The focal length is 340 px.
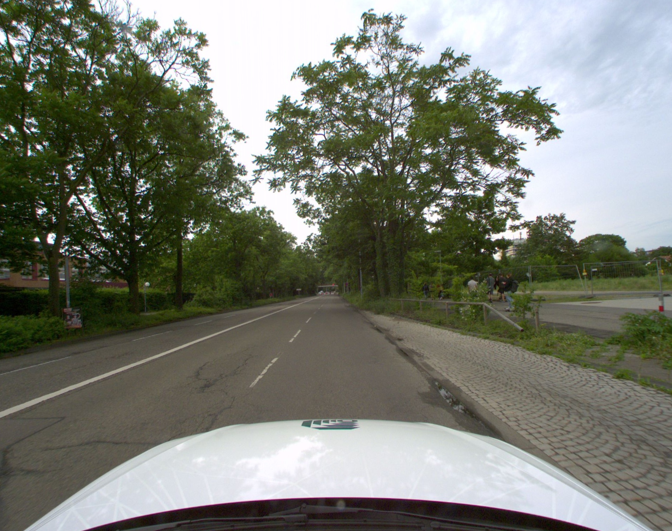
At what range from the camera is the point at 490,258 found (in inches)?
1236

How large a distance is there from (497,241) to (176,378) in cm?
3129

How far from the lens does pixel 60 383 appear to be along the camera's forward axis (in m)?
5.86

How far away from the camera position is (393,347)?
28.5 feet

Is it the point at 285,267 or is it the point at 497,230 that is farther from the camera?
the point at 285,267

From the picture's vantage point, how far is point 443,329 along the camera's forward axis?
36.8 ft

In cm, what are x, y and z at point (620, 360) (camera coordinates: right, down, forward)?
(462, 153, 562)

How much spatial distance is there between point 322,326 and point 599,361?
9.71m

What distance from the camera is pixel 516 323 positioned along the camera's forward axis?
916 centimetres

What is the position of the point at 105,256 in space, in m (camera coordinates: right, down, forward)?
(-14.12, -0.51, 20.53)

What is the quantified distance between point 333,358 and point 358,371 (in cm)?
128

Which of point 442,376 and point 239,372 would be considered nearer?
point 442,376

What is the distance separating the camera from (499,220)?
3294 cm

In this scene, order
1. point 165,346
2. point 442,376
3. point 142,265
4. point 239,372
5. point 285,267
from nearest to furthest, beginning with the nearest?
point 442,376
point 239,372
point 165,346
point 142,265
point 285,267

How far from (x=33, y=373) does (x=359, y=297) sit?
89.9 ft

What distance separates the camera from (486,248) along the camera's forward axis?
109 ft

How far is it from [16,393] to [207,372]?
9.70 feet

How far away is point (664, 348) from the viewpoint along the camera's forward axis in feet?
18.1

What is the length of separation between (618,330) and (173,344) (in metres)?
10.9

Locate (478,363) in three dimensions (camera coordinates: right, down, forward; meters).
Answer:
(2.63, 1.80, 6.29)

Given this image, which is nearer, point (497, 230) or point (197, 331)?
point (197, 331)

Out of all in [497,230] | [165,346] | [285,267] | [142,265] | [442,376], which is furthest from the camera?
[285,267]

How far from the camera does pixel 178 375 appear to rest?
6182 mm
